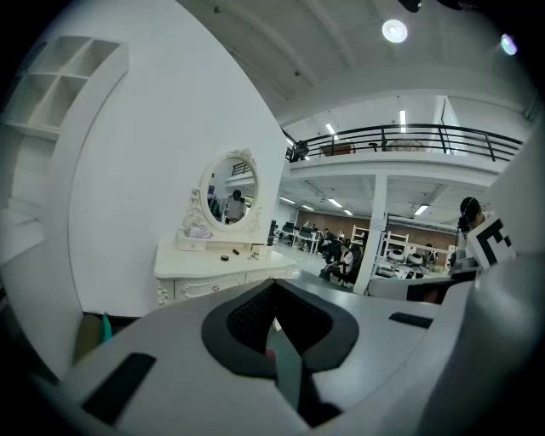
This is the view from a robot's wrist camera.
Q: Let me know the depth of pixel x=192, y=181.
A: approximately 30.7 in
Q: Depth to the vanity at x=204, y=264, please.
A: approximately 24.5 in
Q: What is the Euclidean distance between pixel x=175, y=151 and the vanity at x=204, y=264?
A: approximately 28.8 in
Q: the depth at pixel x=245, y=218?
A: approximately 44.2 in
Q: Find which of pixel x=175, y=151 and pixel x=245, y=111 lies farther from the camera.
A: pixel x=245, y=111
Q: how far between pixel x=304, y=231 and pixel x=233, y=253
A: approximately 197.4 in
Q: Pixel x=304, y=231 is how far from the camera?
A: approximately 221.8 in
